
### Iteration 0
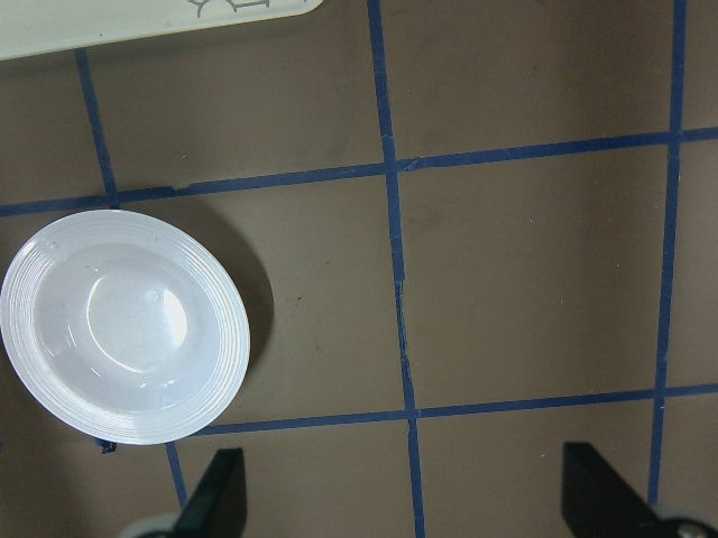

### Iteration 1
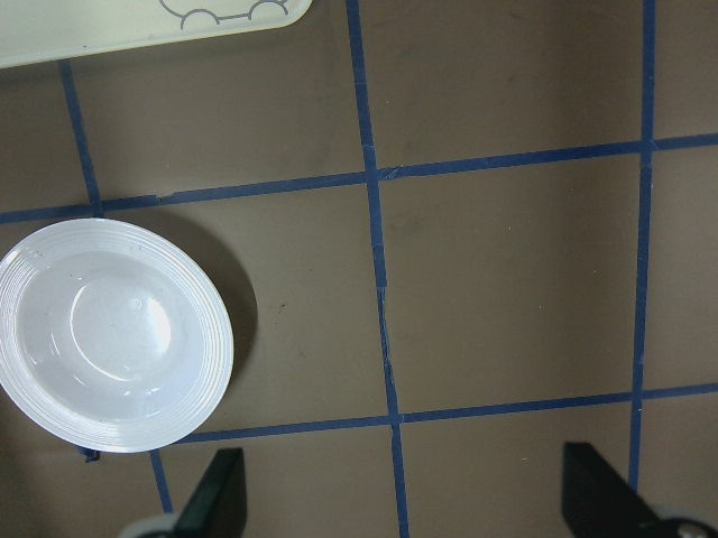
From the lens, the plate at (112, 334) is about 486 mm away.
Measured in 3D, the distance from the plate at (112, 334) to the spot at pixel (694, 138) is 552 mm.
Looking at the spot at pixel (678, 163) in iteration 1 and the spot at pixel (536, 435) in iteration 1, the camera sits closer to the spot at pixel (678, 163) in iteration 1.
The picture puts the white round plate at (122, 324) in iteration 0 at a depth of 485 mm.
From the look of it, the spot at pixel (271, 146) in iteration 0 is 443 mm from the camera.
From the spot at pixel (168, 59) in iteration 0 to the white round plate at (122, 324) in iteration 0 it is 241 mm.
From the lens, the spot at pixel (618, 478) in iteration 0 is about 125 mm away.
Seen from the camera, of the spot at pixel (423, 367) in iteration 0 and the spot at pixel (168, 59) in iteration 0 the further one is the spot at pixel (423, 367) in iteration 0.
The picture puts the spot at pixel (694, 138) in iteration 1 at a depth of 444 mm.
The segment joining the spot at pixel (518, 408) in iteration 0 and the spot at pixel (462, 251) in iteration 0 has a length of 169 mm.
